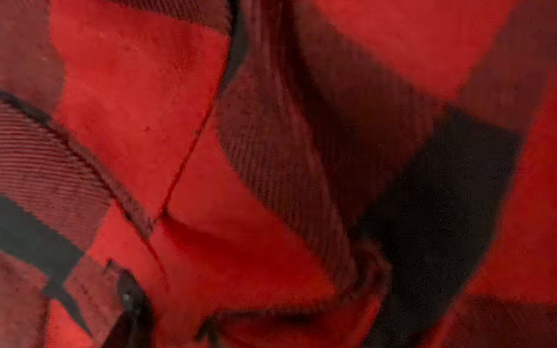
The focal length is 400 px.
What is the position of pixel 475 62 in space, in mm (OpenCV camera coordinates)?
(29, -16, 64)

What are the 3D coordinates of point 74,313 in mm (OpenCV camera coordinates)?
(-52, 33, 97)

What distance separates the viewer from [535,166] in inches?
2.91

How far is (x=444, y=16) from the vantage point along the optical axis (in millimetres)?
61

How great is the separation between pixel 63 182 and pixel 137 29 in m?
0.039

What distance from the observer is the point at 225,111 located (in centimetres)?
7.0

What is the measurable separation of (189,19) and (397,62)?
0.116 feet

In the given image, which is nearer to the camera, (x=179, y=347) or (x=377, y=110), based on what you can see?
(x=377, y=110)

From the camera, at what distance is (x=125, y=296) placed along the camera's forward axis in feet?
0.296

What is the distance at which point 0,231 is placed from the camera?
0.298 ft

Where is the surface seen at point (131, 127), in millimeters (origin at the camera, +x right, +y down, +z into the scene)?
(-31, -9, 77)

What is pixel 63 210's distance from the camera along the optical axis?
86mm

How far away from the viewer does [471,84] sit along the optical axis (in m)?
0.066

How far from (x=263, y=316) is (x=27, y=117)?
0.213ft

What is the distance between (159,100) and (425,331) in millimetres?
65

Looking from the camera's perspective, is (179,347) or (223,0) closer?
(223,0)

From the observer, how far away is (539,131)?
7.2cm

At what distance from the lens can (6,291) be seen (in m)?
0.106

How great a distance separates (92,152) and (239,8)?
0.045 meters

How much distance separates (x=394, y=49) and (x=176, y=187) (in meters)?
0.045
